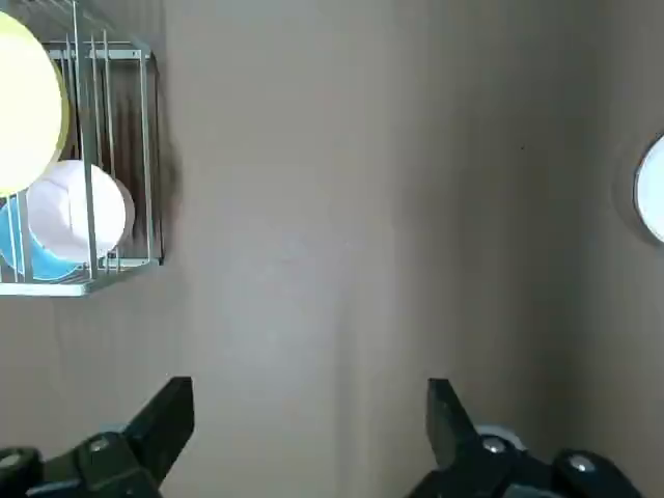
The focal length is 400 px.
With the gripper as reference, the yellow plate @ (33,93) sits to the left.
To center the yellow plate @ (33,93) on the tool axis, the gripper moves 0.297 metres to the left and 0.179 metres up.
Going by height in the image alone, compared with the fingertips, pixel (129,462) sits lower.
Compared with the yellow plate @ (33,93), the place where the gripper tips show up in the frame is lower.
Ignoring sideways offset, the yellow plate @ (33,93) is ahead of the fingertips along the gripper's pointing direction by 0.263 metres.
